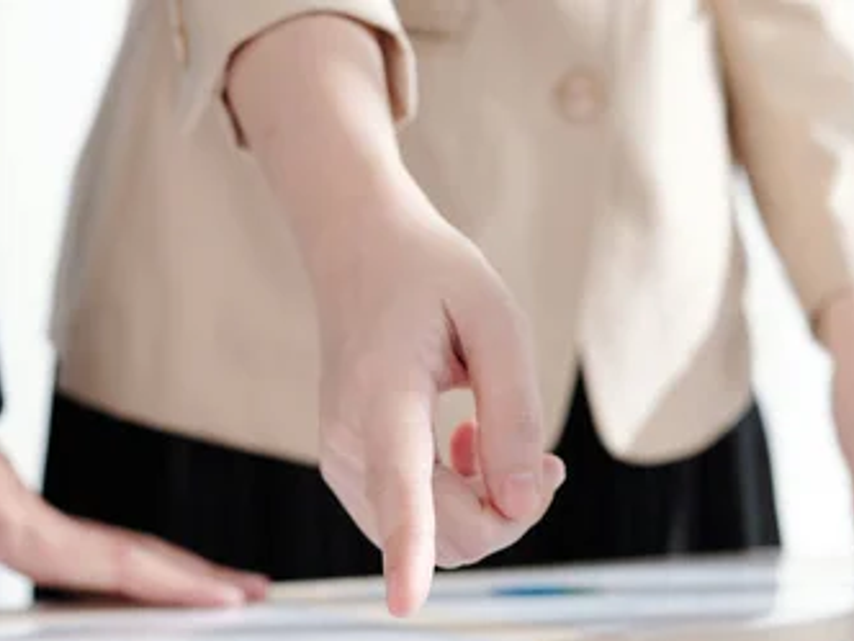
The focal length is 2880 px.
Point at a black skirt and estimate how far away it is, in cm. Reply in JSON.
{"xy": [327, 536], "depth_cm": 149.3}
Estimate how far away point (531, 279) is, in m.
1.422
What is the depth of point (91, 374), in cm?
144.7
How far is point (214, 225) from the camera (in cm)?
139.4
